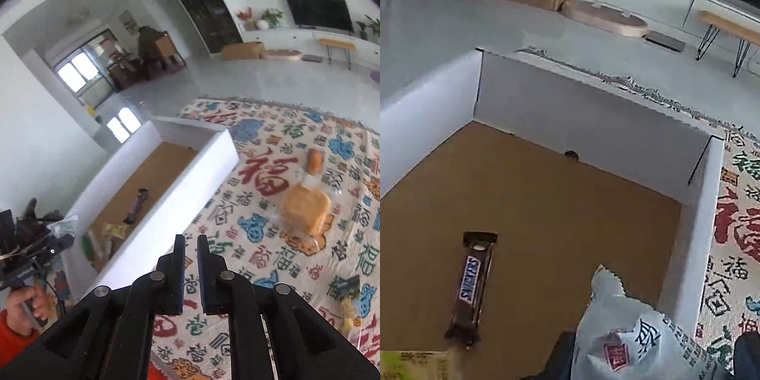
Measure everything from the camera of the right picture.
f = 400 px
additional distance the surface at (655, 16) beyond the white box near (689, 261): 237.6 cm
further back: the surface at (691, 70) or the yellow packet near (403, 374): The surface at (691, 70)
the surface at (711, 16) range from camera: 240.6 cm
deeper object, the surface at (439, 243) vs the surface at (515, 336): The surface at (439, 243)
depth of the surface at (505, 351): 29.4 cm
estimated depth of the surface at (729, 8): 242.1 cm
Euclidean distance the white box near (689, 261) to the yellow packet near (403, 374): 22.8 cm
